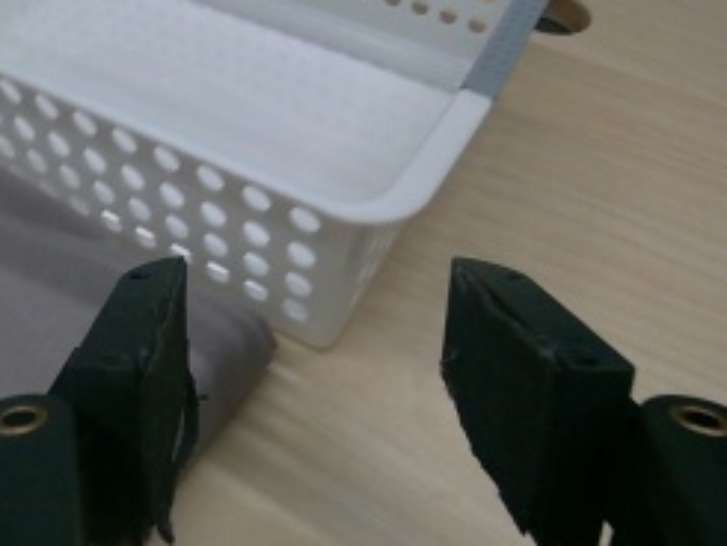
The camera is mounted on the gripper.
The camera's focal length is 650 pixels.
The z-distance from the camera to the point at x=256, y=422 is 0.210 m.
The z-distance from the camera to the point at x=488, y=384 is 0.088 m.
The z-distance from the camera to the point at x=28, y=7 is 0.325 m.
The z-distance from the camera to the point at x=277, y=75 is 0.319 m.
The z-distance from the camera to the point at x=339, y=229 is 0.171 m.
